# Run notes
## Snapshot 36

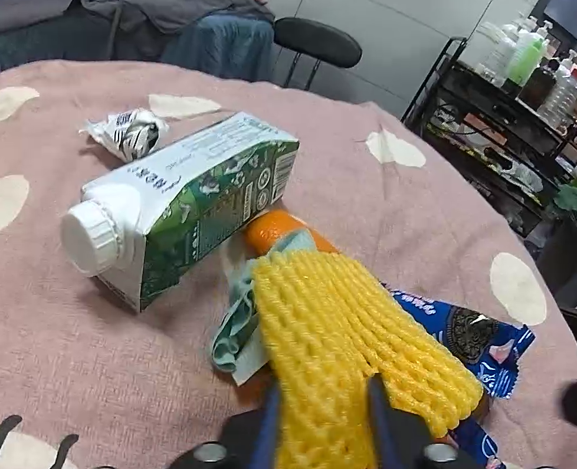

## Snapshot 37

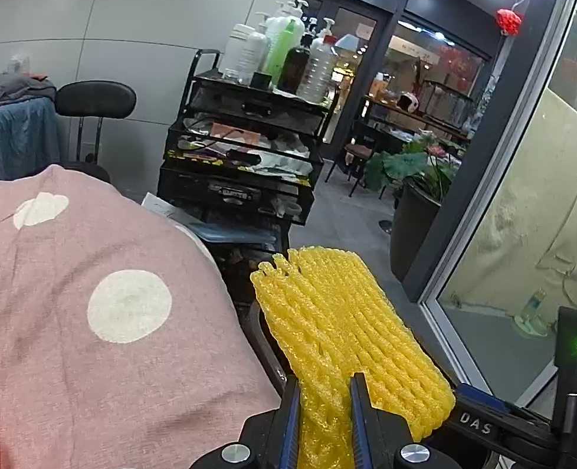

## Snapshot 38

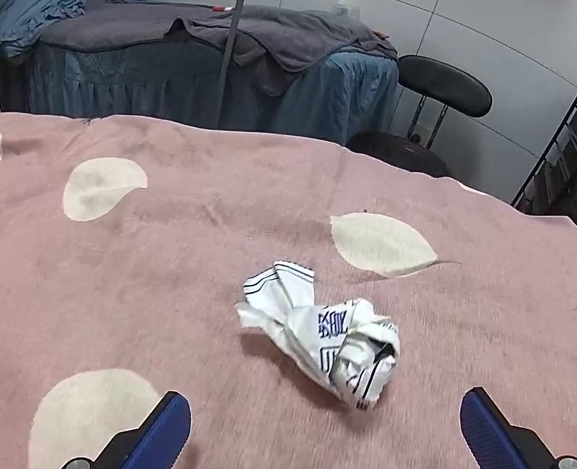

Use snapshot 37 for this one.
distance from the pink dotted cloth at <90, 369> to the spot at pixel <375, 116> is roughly 436.2 centimetres
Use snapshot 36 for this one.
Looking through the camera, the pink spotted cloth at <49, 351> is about 12.0 centimetres away.
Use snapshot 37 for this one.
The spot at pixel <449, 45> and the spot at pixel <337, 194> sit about 267.3 centimetres from each other.
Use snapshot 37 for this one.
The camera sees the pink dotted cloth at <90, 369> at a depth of 20.4 centimetres.
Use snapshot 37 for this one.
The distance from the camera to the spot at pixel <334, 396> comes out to 10.6 centimetres.
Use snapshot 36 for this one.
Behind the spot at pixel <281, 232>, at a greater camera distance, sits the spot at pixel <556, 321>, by 3.9 centimetres.
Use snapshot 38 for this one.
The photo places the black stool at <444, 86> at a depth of 98.7 centimetres.
